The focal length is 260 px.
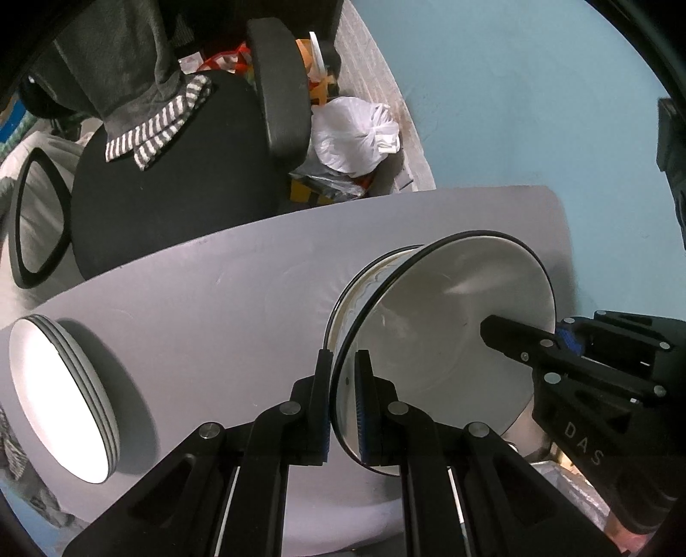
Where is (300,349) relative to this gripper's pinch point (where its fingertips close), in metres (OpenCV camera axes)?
(-0.028, 0.009, 0.050)

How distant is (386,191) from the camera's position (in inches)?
26.86

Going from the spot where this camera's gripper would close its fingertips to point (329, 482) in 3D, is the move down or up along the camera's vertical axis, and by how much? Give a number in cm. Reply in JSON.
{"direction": "down", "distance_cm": 14.4}

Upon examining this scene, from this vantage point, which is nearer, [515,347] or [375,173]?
[515,347]

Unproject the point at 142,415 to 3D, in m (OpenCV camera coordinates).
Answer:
(-0.176, 0.112, 0.162)

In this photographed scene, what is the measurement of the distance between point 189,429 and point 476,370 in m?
0.221

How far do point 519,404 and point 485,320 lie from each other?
0.052 meters

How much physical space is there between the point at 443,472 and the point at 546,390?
4.7 cm

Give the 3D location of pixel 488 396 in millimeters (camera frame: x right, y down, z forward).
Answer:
(84, 62, 124)

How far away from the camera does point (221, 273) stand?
16.9 centimetres

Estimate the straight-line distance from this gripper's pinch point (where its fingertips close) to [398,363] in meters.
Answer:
0.035

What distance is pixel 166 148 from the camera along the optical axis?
34.2 centimetres

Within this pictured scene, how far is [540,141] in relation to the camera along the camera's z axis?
8.08 inches

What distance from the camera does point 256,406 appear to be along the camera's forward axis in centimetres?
17.8

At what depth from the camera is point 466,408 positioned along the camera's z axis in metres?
0.128

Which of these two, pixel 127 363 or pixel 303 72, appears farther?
pixel 303 72

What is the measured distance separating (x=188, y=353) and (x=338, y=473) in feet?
0.538

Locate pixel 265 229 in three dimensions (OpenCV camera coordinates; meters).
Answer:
(-0.052, -0.041, 0.172)

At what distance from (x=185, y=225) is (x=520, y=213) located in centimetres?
45.8

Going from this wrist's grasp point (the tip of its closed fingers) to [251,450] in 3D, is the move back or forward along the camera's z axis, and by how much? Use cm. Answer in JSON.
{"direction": "back", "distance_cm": 7.2}

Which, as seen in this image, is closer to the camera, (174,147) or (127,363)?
(127,363)

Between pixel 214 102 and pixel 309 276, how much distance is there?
415 mm

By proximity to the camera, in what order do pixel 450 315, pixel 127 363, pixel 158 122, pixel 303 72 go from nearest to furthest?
pixel 450 315, pixel 127 363, pixel 303 72, pixel 158 122

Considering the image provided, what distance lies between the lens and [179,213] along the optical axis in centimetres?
36.2

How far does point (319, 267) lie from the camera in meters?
0.179

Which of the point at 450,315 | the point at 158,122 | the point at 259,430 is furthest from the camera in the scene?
the point at 158,122

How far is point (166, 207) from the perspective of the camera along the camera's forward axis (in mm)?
357
